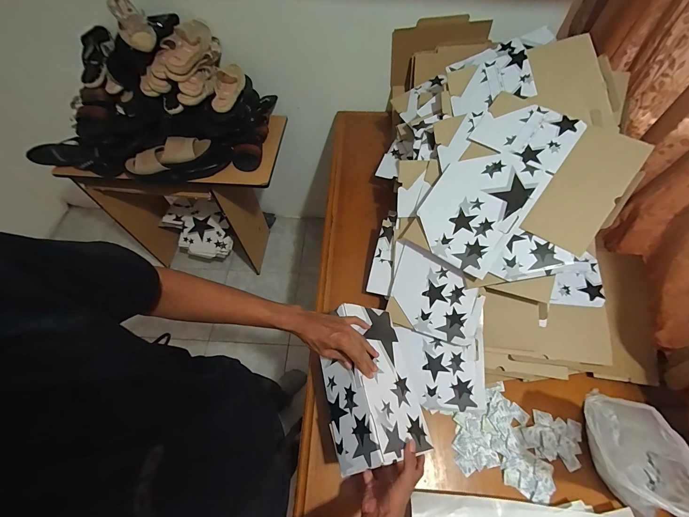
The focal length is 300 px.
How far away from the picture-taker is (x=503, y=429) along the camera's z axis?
0.635m

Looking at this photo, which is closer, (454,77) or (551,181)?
(551,181)

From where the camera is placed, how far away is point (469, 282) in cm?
65.9

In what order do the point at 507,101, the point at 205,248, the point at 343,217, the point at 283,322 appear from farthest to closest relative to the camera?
the point at 205,248
the point at 343,217
the point at 507,101
the point at 283,322

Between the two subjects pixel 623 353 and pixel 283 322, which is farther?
pixel 623 353

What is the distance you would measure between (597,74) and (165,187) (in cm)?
126.6

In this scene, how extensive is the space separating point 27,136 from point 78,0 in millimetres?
600

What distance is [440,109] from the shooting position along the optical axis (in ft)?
2.598

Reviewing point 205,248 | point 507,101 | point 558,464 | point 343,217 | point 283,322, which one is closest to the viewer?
point 283,322

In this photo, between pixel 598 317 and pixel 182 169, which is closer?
pixel 598 317

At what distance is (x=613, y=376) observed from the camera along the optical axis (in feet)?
2.216

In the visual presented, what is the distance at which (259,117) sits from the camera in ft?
3.719

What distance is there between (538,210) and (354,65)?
2.717ft

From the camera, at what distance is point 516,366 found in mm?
678

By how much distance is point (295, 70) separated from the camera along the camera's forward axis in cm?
108.9

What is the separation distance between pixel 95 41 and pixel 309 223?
1.136m

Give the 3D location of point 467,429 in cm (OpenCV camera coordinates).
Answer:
(26.2, 36.5, 63.8)

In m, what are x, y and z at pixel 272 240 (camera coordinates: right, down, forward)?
(-0.425, -0.107, 1.775)

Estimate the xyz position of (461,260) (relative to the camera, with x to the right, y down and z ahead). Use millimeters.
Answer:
(253, 5, 648)

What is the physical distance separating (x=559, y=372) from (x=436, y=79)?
0.901 m

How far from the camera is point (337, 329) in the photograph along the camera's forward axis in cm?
52.1

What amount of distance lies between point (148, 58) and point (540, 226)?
3.705 feet

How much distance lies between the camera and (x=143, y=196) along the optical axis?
3.862 feet
